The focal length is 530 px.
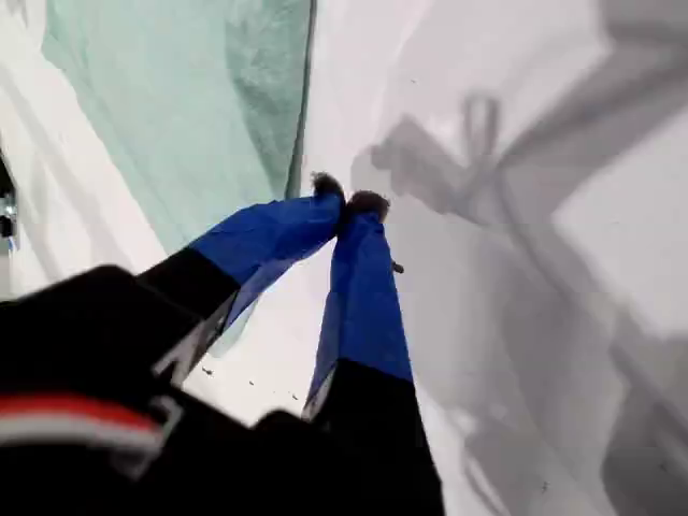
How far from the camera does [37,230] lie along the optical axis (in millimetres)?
502

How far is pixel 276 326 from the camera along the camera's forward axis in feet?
0.834

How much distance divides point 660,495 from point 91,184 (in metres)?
0.376

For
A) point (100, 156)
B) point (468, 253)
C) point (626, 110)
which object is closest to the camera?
point (626, 110)

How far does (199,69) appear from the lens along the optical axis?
0.811 ft

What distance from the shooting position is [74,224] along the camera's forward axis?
425mm

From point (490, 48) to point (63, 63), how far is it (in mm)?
330

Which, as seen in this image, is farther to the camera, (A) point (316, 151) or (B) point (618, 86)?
(A) point (316, 151)

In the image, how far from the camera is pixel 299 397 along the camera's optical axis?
25.3cm

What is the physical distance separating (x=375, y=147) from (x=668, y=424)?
4.77 inches

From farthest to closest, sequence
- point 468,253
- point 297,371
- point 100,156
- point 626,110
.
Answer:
1. point 100,156
2. point 297,371
3. point 468,253
4. point 626,110

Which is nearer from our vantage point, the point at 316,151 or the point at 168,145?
the point at 316,151

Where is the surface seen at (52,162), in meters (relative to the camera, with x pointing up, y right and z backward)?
(0.078, -0.235, -0.433)

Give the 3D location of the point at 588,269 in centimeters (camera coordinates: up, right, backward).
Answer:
(-0.3, 6.8, -14.5)

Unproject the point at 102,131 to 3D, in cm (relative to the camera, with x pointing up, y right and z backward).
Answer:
(8.3, -15.5, -34.7)

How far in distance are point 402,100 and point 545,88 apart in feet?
0.159

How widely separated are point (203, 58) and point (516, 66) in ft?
0.497

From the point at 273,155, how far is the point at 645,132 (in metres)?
0.143

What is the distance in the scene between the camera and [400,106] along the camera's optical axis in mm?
178

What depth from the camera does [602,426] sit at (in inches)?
5.96

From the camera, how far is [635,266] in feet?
0.447

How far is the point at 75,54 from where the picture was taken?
35.0 cm

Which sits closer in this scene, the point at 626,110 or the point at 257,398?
the point at 626,110
